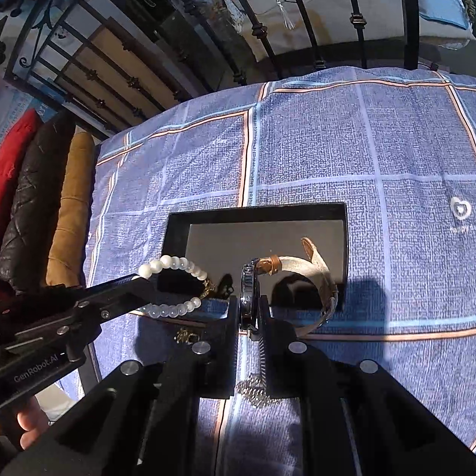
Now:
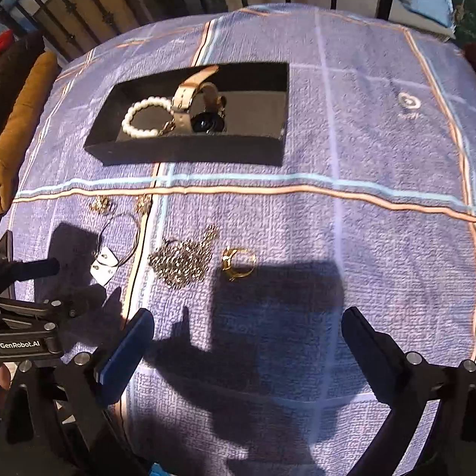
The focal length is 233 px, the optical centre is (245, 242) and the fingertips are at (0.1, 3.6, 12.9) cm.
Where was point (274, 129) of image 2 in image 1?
[334, 265]
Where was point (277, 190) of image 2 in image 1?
[338, 337]
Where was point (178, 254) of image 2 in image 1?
[260, 384]
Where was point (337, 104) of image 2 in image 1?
[393, 232]
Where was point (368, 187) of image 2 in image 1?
[414, 325]
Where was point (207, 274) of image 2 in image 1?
[284, 400]
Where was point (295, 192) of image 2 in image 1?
[353, 341]
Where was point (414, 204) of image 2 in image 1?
[451, 331]
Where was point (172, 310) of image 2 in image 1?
[257, 421]
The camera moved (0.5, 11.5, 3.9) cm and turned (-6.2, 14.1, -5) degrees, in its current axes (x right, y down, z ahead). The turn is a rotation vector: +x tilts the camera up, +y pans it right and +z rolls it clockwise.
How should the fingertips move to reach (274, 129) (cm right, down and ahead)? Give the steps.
Same point in image 1: (334, 265)
Lens distortion: too large to triangulate
Estimated depth ≈ 19.7 cm
Right of the camera ≈ 2.7 cm
Down from the camera ≈ -10.4 cm
Offset = (right, down, depth) - fingertips = (2.7, -10.4, 19.7) - (0.1, 3.6, 12.9) = (2.6, -14.0, 6.8) cm
Between the fingers? no
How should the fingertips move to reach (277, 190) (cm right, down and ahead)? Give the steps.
Same point in image 1: (338, 337)
Lens distortion: too large to triangulate
Estimated depth ≈ 18.2 cm
Right of the camera = (x - centre x) * depth / focal length = (277 - 245) * 18.2 / 233 = 2.5 cm
Down from the camera = (y - centre y) * depth / focal length = (190 - 242) * 18.2 / 233 = -4.1 cm
Offset = (right, down, depth) - fingertips = (2.5, -4.1, 18.2) - (0.1, 3.6, 12.9) = (2.4, -7.7, 5.3) cm
Between the fingers? no
